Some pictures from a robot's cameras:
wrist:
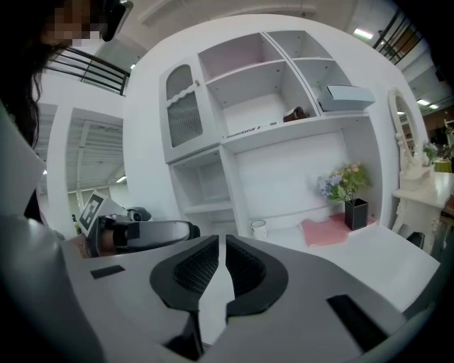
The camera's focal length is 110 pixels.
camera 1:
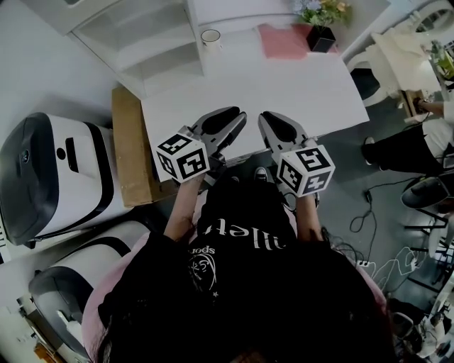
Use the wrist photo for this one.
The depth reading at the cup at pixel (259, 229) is 51.9cm.
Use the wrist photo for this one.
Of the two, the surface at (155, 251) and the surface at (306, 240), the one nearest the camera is the surface at (155, 251).
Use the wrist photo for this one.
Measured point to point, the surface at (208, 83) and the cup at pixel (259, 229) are 77.5cm apart.
